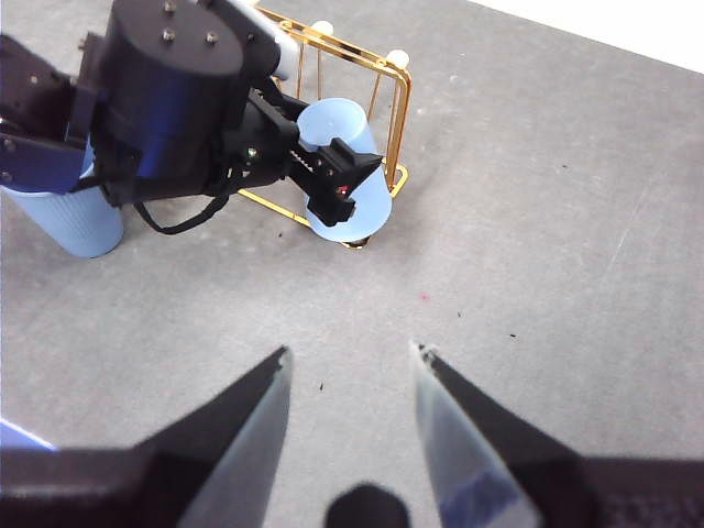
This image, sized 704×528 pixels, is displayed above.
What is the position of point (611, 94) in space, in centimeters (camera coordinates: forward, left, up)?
(66.6, -33.4, 22.5)

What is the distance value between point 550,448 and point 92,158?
0.28 m

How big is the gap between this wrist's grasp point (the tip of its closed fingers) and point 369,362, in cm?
31.1

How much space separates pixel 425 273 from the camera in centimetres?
49.2

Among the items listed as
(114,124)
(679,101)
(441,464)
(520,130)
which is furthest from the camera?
(679,101)

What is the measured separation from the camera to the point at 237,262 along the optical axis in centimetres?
47.8

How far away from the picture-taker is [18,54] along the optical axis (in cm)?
22.7

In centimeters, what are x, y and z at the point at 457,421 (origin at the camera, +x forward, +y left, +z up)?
(9.5, -1.8, -3.1)

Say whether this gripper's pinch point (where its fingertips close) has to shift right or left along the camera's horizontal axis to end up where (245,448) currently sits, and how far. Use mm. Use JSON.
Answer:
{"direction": "left", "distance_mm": 20}

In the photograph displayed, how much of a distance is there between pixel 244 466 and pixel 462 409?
1.63 inches

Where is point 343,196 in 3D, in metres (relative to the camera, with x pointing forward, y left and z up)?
(0.346, 0.012, 0.046)

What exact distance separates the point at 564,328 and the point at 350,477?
243mm

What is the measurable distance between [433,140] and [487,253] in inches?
6.49

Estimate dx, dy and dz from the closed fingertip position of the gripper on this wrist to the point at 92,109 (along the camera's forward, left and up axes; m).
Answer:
(0.101, 0.126, 0.098)

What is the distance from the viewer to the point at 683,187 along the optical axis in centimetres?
58.6

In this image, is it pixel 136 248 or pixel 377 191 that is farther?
pixel 136 248

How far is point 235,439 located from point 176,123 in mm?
198

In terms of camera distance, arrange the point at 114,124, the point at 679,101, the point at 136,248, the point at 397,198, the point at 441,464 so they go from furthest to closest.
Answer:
the point at 679,101 > the point at 397,198 > the point at 136,248 > the point at 114,124 > the point at 441,464

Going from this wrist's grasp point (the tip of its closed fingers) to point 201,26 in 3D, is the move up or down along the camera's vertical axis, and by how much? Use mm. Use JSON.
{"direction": "up", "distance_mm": 138}

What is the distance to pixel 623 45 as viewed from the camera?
72.7 cm

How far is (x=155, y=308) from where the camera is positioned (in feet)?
1.46

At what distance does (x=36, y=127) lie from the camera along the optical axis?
0.23m

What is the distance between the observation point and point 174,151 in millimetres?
253

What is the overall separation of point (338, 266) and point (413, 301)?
0.265 feet

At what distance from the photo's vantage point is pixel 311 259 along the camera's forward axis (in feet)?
1.60

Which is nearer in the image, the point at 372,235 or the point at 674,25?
the point at 372,235

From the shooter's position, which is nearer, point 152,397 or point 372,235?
point 152,397
